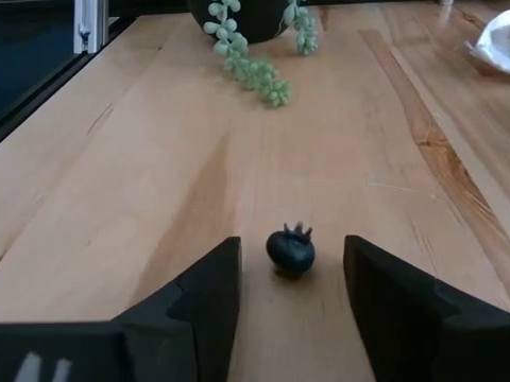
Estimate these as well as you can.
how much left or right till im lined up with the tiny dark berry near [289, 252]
left 0.003 m
